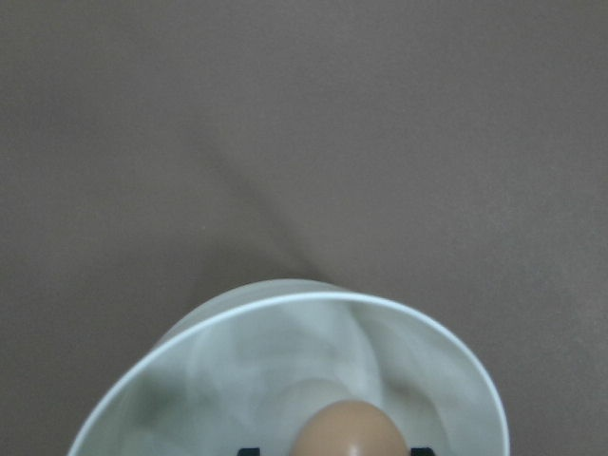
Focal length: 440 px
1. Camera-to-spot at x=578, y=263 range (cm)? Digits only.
17.2
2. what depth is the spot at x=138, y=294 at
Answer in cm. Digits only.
16.1
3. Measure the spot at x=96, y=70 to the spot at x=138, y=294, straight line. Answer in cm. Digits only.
8.0
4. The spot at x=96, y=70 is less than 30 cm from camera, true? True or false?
True
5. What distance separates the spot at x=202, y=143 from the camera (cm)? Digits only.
15.6
